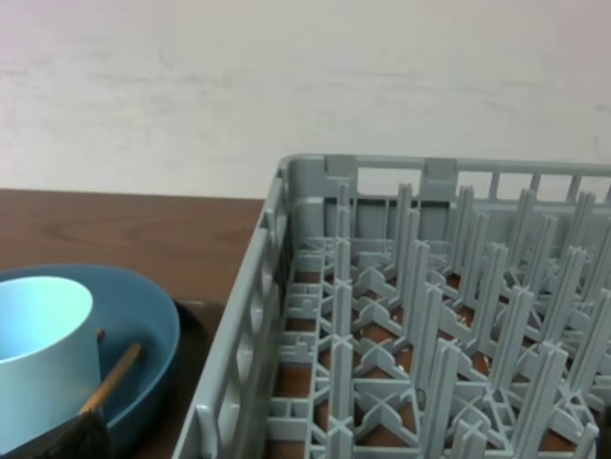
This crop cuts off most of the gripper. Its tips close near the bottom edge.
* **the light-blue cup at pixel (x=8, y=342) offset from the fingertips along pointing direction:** 16.6 centimeters
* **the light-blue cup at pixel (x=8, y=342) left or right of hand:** Left
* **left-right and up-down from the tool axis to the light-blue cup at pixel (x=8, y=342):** Left 19.4 centimeters, then down 8.3 centimeters
